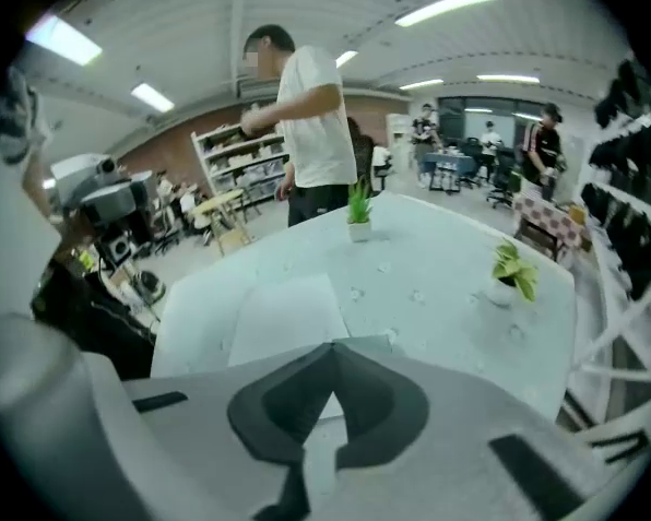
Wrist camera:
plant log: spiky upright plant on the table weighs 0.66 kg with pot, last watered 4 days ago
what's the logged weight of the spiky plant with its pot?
0.66 kg
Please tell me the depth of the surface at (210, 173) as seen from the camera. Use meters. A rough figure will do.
~3.0 metres
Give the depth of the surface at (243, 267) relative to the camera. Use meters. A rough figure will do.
~0.4 metres
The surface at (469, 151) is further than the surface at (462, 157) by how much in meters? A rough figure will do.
~0.4 metres
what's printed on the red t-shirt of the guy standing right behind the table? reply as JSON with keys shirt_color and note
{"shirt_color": "white", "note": "the t-shirt is white, not red, and no print is visible on it"}
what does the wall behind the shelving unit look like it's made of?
brick or brown panels
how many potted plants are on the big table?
There are two potted plants on the table.
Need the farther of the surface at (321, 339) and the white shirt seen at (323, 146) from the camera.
The white shirt seen at (323, 146)
